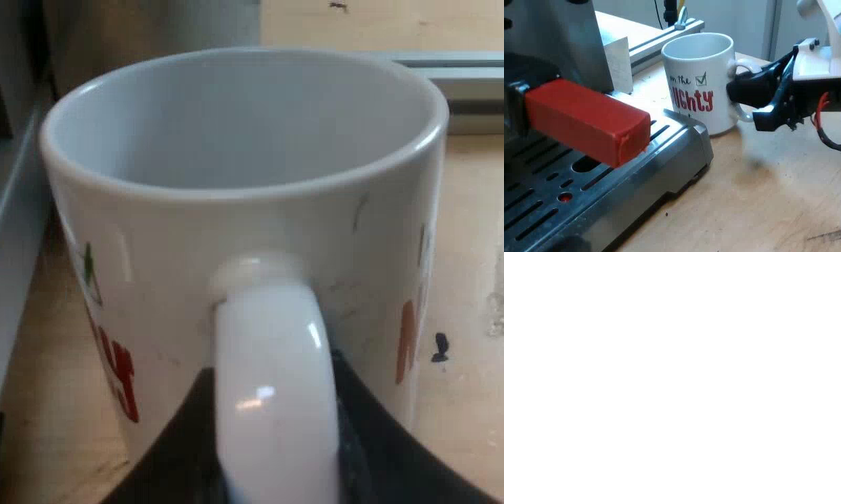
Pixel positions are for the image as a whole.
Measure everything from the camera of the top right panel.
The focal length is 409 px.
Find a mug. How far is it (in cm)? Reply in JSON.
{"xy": [701, 81], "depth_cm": 43.6}
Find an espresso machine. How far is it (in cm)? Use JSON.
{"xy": [551, 34], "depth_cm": 35.5}
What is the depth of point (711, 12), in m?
1.396
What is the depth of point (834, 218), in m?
0.393
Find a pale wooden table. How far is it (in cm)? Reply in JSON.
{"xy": [775, 223], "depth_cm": 38.1}
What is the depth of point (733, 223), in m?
0.378
